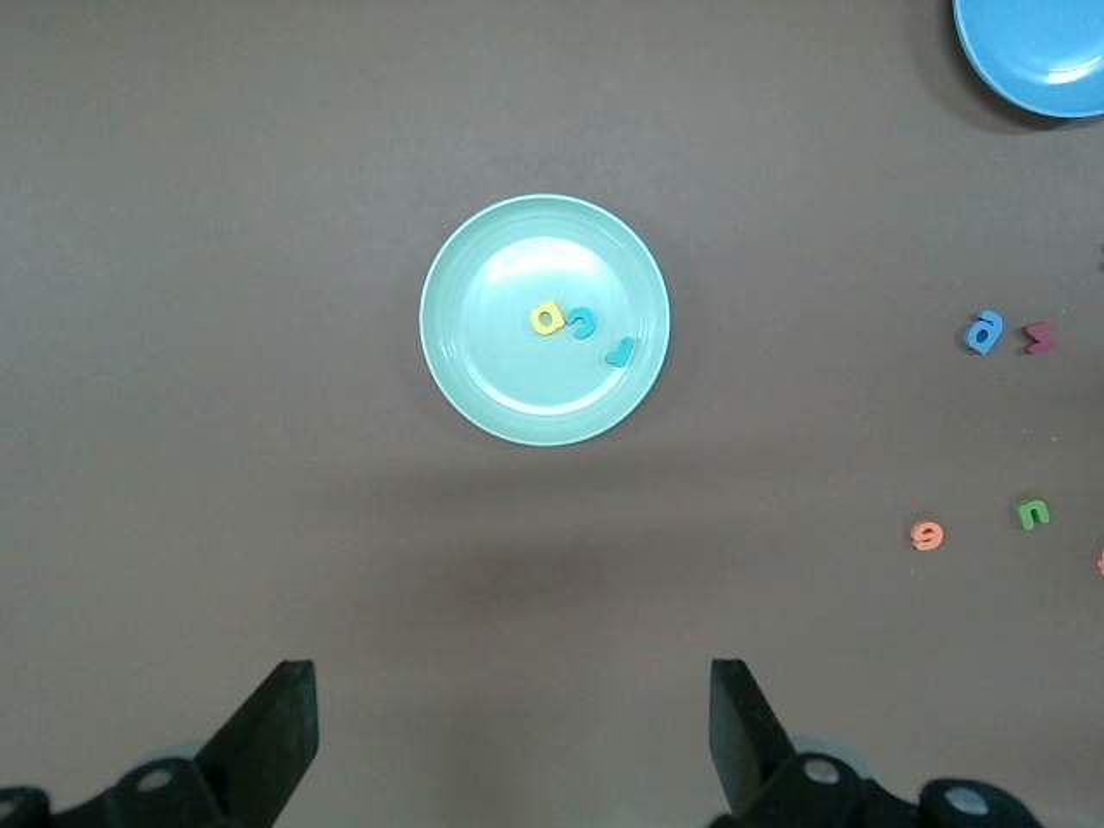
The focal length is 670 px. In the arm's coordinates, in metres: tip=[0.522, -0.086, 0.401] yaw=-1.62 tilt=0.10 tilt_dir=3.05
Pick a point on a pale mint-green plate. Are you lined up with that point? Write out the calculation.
Pale mint-green plate: at (530, 387)
Where the gripper would land: (546, 405)
Gap right in the picture ~ -0.013 m
Gap up in the picture ~ 0.015 m
Picture right, in the arm's axes = (cos(yaw), sin(yaw)) = (cos(-1.62), sin(-1.62)) = (-0.049, -0.999)
Picture up, in the arm's axes = (-sin(yaw), cos(yaw)) = (0.999, -0.049)
Move = gap right * picture right + gap up * picture up = -0.013 * (-0.049, -0.999) + 0.015 * (0.999, -0.049) = (0.016, 0.012) m
Goal = tip + move = (0.522, -0.086) + (0.016, 0.012) = (0.538, -0.074) m
Length of the move = sqrt(0.016**2 + 0.012**2) = 0.02000 m
Lined up (within 0.02 m)? 0.02000 >= 0.02, so no
